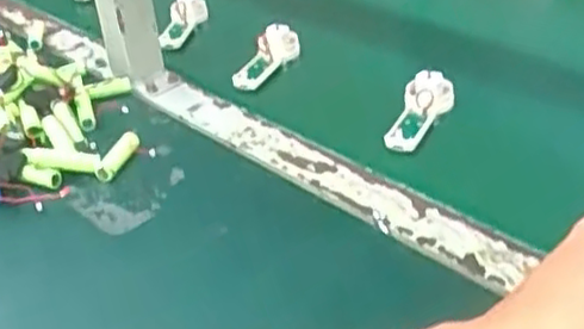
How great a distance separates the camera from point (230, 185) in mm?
583

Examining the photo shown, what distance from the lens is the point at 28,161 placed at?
0.591 meters

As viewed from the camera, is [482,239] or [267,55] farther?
[267,55]

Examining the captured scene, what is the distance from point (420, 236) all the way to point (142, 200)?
0.200 meters

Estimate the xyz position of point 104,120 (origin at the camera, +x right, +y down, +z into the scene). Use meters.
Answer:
(-0.157, -0.036, 0.654)

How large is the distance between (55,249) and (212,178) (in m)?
0.128

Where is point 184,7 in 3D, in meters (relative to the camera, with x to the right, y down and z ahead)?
(-0.114, -0.166, 0.832)

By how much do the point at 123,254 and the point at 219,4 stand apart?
568mm

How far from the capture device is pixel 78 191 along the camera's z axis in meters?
0.582

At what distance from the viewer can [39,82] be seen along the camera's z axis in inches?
26.65

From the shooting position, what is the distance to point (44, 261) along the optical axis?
530 mm

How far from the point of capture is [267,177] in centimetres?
59.5

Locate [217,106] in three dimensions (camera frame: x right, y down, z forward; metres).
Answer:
(-0.066, -0.051, 0.697)

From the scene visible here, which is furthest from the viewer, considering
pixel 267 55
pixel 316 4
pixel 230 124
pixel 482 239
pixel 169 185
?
pixel 316 4

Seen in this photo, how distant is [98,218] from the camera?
1.835 feet

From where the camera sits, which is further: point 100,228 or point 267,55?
point 267,55

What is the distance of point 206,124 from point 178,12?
0.213 metres

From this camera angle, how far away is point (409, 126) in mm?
628

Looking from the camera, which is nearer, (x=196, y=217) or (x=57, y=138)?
(x=196, y=217)

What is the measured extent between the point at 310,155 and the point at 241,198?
82mm

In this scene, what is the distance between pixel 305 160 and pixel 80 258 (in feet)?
0.612

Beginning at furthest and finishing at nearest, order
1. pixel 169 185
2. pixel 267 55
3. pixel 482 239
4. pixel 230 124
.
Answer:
1. pixel 267 55
2. pixel 230 124
3. pixel 169 185
4. pixel 482 239

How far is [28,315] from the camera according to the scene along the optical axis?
1.646ft
